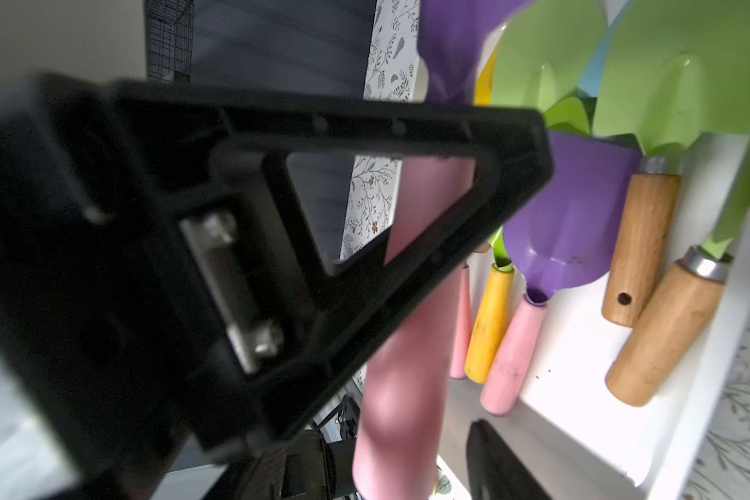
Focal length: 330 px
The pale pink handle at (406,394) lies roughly 25 mm from the fingertips.
